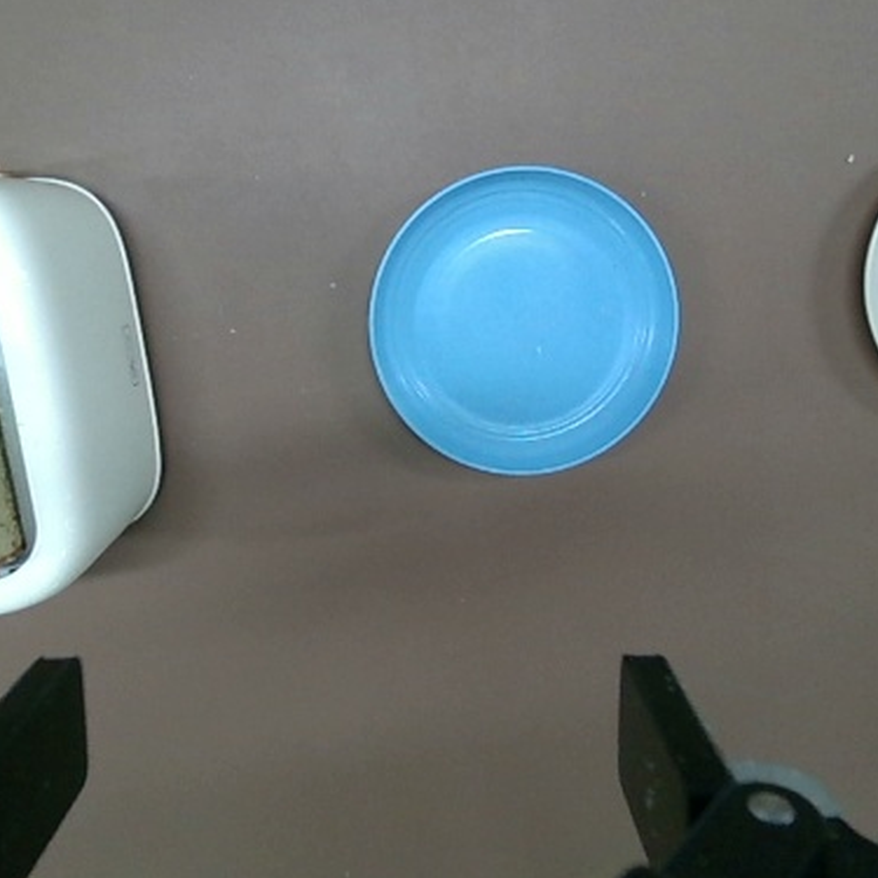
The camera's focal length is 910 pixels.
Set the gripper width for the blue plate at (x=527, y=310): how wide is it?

about 19.8 cm

